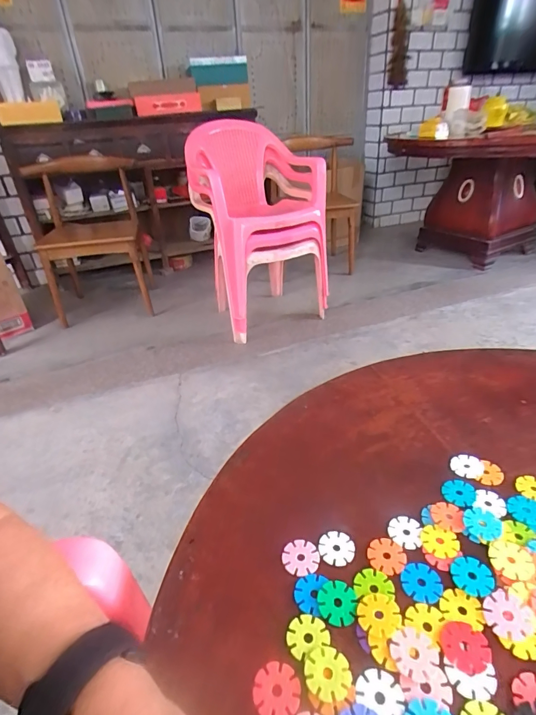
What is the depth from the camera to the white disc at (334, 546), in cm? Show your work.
Edge pixels: (318, 549), (355, 549)
True size across the view ≈ 3.3 cm
Size in the image = 355 - 318 = 37 px
Focal length ≈ 390 px
Depth = focal length × true size / size in the image = 390 × 3.3 / 37 = 34.8 cm
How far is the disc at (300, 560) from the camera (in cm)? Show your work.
Edge pixels: (281, 558), (319, 558)
True size across the view ≈ 3.4 cm
Size in the image = 319 - 281 = 38 px
Depth = focal length × true size / size in the image = 390 × 3.4 / 38 = 34.9 cm
